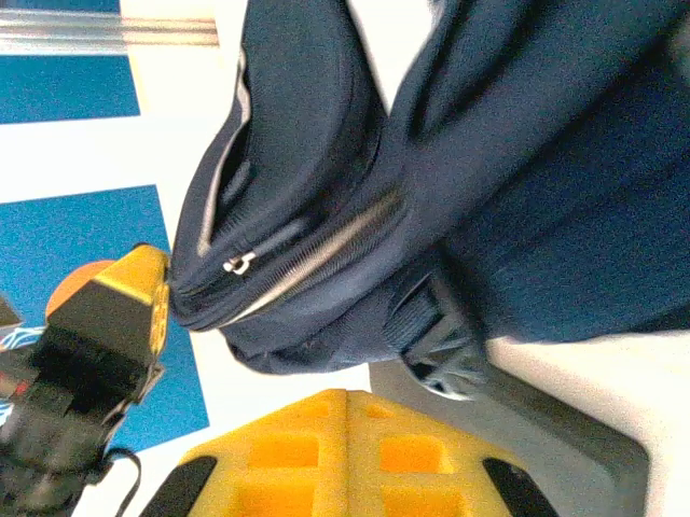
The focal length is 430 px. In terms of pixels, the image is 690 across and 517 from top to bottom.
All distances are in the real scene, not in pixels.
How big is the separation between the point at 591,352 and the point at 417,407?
138 millimetres

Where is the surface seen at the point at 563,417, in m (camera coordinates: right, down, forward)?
(0.104, 0.075, 0.198)

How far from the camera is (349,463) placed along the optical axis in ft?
0.204

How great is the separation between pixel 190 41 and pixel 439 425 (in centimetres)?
77.8

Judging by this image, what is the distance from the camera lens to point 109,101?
65.2cm

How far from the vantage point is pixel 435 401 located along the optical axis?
27.4 cm

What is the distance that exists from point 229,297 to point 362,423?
0.405 feet

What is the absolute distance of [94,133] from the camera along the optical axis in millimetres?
643

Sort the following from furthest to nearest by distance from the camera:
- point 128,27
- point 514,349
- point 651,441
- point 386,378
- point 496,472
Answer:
point 128,27, point 386,378, point 514,349, point 651,441, point 496,472

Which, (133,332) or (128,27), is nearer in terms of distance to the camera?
(133,332)

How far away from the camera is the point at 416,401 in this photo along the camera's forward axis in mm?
293

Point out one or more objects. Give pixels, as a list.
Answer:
- dark plastic strap buckle (442,361)
- metal zipper (313,259)

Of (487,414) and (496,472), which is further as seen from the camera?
(487,414)

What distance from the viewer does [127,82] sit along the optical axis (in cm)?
66.3

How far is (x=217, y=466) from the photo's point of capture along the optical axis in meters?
0.061

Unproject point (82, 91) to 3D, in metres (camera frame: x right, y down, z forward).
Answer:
(-0.395, -0.255, 0.637)

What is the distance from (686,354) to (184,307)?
21.1 centimetres

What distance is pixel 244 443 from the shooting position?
6.8cm
